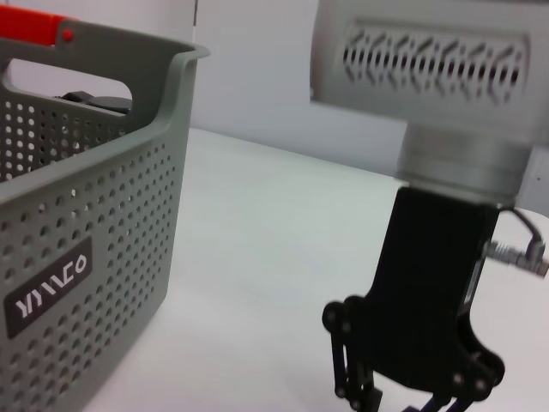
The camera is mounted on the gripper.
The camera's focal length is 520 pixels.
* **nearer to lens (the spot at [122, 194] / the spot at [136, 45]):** spot at [122, 194]
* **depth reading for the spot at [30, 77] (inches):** 22
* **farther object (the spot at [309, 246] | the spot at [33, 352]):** spot at [309, 246]
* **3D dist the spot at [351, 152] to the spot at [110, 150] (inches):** 26
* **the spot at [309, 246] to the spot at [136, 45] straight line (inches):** 11
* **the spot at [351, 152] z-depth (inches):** 34
